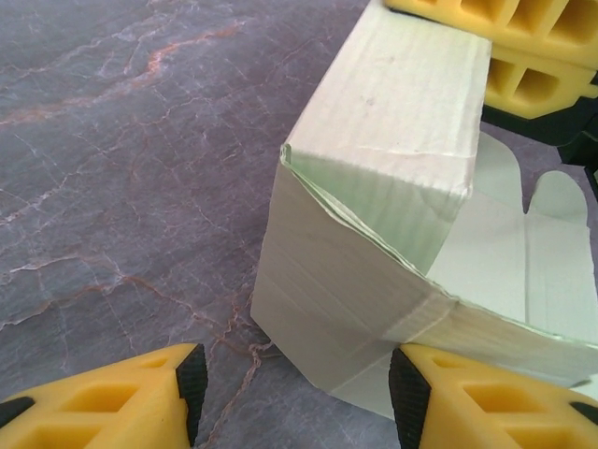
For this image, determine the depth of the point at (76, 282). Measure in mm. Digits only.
152
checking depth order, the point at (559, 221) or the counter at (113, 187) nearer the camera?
counter at (113, 187)
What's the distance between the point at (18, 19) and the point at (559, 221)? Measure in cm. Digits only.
36.1
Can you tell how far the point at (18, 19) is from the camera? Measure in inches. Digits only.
8.4
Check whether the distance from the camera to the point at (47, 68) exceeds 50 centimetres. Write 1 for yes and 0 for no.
0
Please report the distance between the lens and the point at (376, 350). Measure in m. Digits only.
0.098
